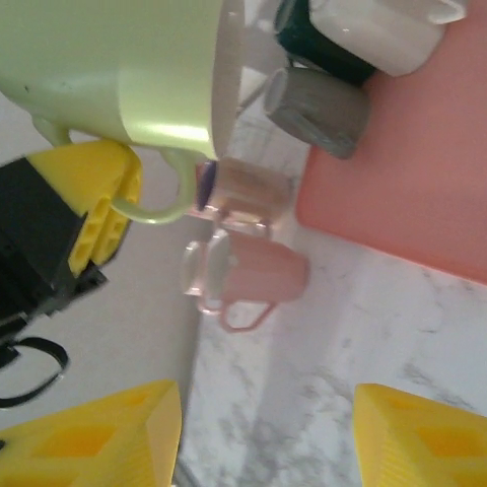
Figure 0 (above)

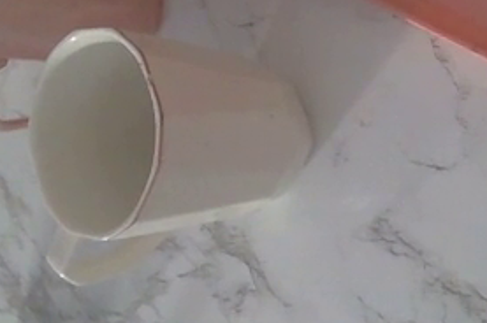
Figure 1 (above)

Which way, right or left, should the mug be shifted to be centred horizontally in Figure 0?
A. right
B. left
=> B
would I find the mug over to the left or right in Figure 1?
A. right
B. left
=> B
